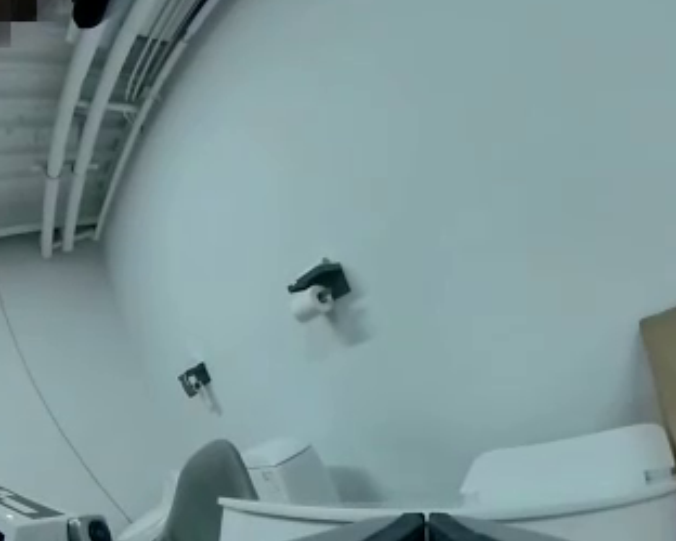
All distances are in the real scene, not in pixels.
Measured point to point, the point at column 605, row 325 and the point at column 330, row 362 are 34 inches apart.
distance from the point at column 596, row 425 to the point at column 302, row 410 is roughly 42 inches
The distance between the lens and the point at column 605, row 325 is 22 inches.
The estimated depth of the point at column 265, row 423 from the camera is 57 inches.
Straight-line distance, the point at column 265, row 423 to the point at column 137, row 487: 58 inches.
